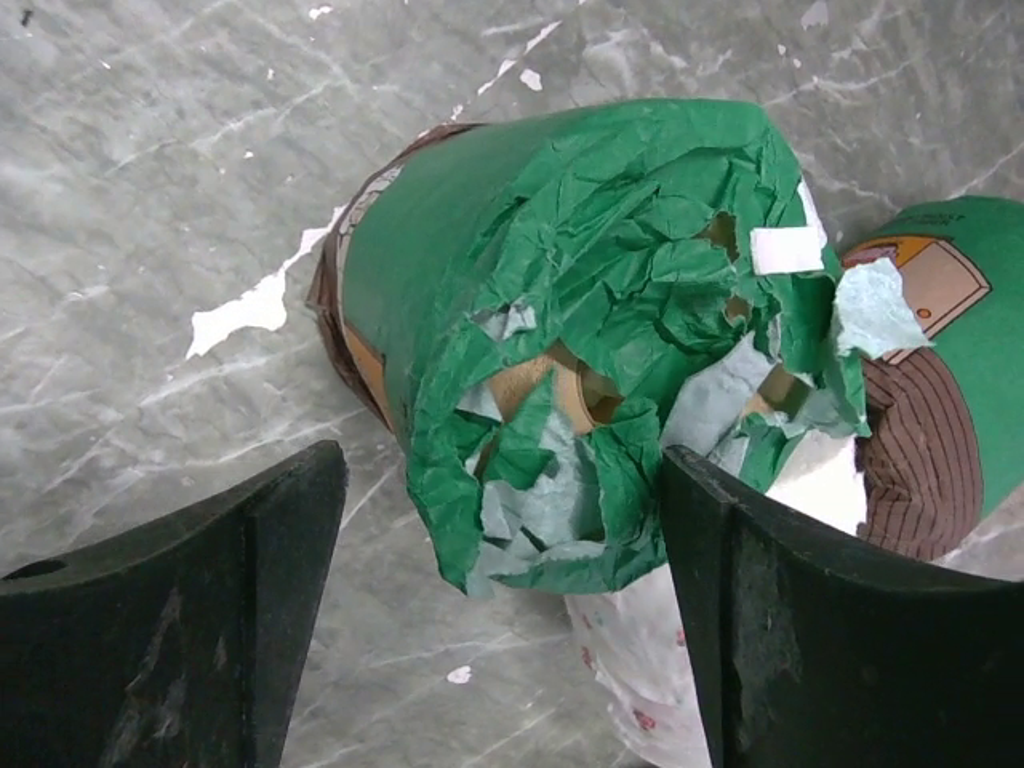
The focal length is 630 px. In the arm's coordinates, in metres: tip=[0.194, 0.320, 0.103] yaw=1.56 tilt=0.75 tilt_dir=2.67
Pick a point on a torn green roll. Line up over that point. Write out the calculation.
Torn green roll: pixel (570, 296)
Where the gripper would land: (510, 450)
Error right in the image ≈ 0.001 m
Error up in the image ≈ 0.039 m
Image right, in the arm's axes = (cos(yaw), sin(yaw)) = (cos(1.56), sin(1.56)) = (0.011, 1.000)
Image up, in the arm's axes = (-sin(yaw), cos(yaw)) = (-1.000, 0.011)
Move = error right × image right + error up × image up = 0.001 × (0.011, 1.000) + 0.039 × (-1.000, 0.011) = (-0.039, 0.001) m
New position = tip + move = (0.194, 0.320) + (-0.039, 0.001) = (0.155, 0.321) m
Length of the move = √((-0.039)² + 0.001²) = 0.039 m
Lined up already (within 0.02 m)? 0.039 ≥ 0.02, so no
